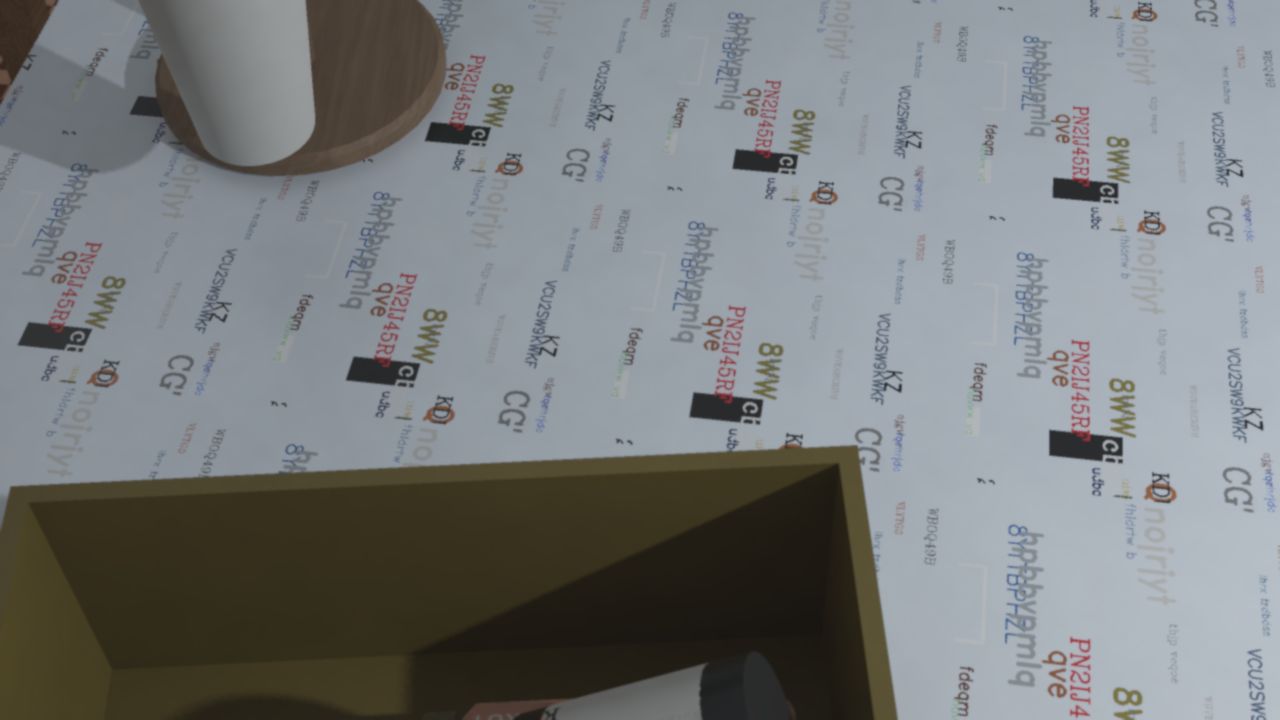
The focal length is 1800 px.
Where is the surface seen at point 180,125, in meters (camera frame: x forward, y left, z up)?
(0.908, 0.232, 0.118)

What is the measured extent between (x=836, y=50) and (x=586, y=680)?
39.6 centimetres

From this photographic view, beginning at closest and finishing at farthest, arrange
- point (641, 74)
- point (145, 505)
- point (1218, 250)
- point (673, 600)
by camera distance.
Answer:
1. point (145, 505)
2. point (673, 600)
3. point (1218, 250)
4. point (641, 74)

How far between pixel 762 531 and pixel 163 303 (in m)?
0.340

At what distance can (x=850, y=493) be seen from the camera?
625 millimetres

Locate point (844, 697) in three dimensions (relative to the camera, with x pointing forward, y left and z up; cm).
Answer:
(65.2, -7.4, -12.2)

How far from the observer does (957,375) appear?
0.810m

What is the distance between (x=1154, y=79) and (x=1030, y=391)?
22.4cm

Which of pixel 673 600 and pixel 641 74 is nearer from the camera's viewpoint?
pixel 673 600

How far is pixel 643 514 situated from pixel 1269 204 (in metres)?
0.397

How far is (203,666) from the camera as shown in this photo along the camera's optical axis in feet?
2.367

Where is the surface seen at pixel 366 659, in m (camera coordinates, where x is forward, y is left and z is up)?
(0.722, 0.110, -0.120)

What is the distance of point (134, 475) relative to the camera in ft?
2.580

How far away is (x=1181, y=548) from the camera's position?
749 mm

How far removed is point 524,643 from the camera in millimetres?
719

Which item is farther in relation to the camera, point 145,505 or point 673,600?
point 673,600

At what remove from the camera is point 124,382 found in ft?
2.690

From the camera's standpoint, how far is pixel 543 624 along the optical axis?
70.9cm

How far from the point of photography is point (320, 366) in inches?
32.40

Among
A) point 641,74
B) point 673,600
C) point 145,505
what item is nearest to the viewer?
point 145,505

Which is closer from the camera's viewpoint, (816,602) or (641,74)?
(816,602)

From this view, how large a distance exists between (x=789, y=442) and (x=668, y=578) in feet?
0.410

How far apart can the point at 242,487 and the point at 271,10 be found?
0.760 ft
